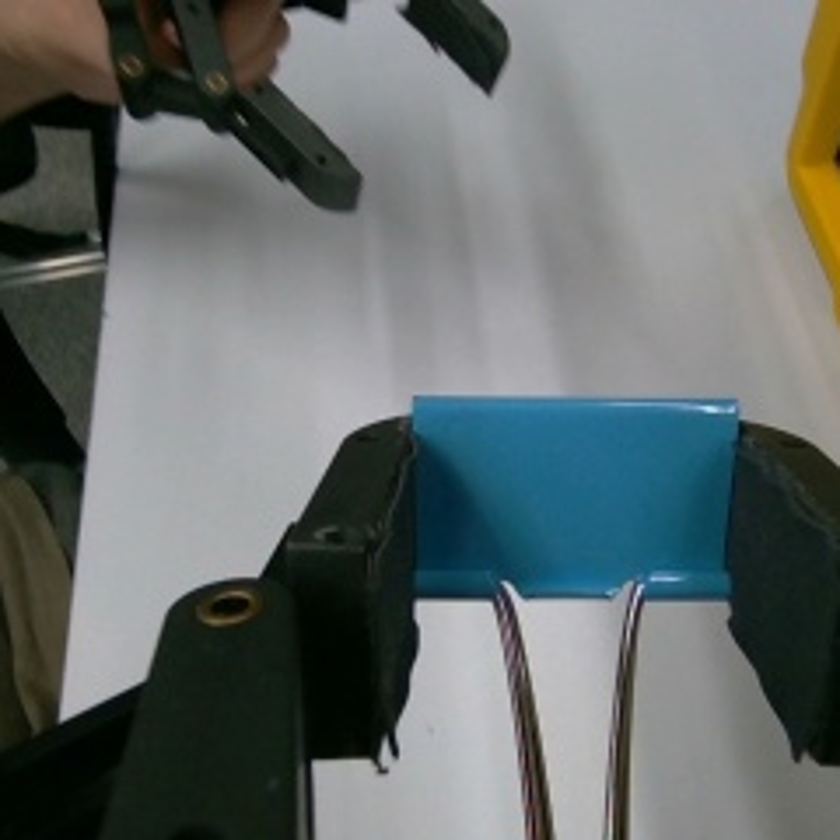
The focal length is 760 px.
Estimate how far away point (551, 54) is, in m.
0.415
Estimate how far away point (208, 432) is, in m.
0.318
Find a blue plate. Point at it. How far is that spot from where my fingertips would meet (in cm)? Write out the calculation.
Where the fingertips would meet: at (557, 464), depth ≈ 11.2 cm
Blue plate: at (568, 491), depth ≈ 8.8 cm
Ahead = object depth − fingertip depth = 8.8 − 11.2 = -2.4 cm
Right of the fingertips ≈ -0.1 cm
Down from the fingertips ≈ 0.2 cm
Straight-line distance = √(ahead² + right² + down²) = √((-2.4)² + (-0.1)² + 0.2²) = 2.4 cm
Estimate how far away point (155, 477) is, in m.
0.309
